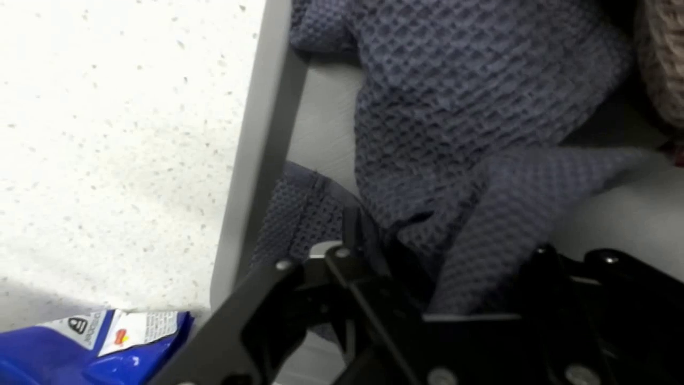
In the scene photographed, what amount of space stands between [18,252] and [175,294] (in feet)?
0.29

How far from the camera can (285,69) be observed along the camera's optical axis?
16.1cm

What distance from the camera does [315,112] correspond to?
0.585 feet

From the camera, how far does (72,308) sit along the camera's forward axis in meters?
0.23

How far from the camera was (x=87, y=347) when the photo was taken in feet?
0.65

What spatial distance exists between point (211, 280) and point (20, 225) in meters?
0.11

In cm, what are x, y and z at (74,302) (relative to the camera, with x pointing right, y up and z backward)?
(-15.9, -6.7, -22.9)

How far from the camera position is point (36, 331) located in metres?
0.18

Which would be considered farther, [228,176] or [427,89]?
[228,176]

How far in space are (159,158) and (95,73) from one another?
0.05m

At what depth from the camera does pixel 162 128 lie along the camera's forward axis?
0.617ft

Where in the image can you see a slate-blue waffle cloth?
(471, 96)

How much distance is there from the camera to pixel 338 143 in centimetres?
18.3

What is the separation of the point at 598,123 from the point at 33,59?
0.851 feet

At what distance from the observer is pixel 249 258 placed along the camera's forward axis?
0.656 feet

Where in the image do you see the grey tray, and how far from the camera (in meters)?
(251, 160), 0.172 meters

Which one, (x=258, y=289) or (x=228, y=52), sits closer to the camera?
(x=258, y=289)

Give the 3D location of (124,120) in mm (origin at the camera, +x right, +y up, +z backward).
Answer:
(-106, 32, -188)

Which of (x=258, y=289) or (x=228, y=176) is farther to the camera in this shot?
(x=228, y=176)
